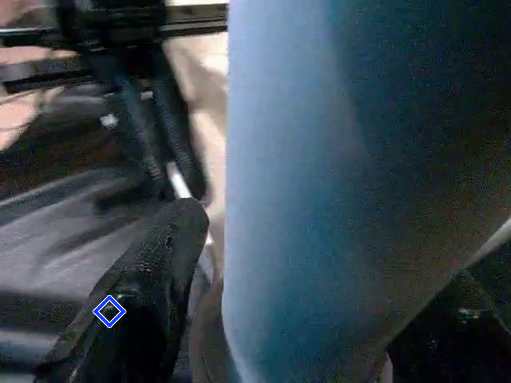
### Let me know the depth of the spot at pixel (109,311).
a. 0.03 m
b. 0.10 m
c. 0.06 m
c

